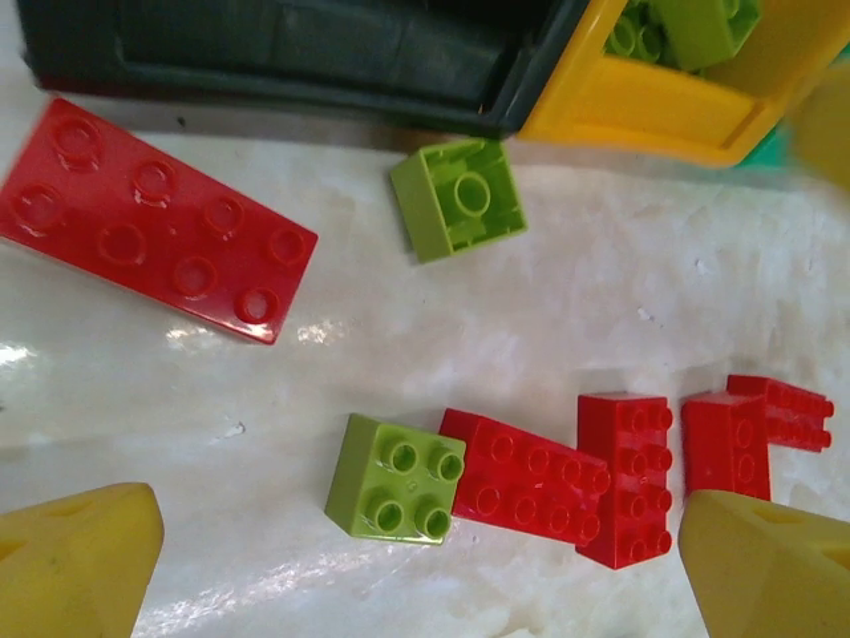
In this photo, the way the square lime brick @ (393,485) must go, left or right, to reach the orange bin @ (600,100) is right.
To place the larger red lego @ (93,198) at the orange bin @ (600,100), the robot would have to move it horizontally to the right in the image.
The orange bin @ (600,100) is the target; the vertical direction the larger red lego @ (93,198) needs to travel in the image is up.
The answer for where the larger red lego @ (93,198) is vertically in the image relative to the square lime brick @ (393,485) is up.
